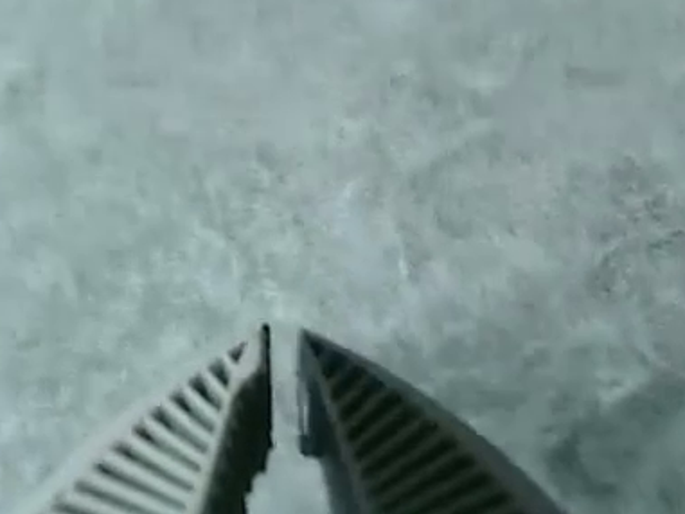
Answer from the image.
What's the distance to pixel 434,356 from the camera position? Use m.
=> Seen from the camera, pixel 434,356 lies at a depth of 0.184 meters.
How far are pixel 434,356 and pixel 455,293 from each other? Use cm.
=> The estimated distance from pixel 455,293 to pixel 434,356 is 1.6 centimeters.
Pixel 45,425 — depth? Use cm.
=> The range from the camera to pixel 45,425 is 18.8 centimeters.
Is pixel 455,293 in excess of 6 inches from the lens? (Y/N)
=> Y.
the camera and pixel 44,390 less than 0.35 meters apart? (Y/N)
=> Y.
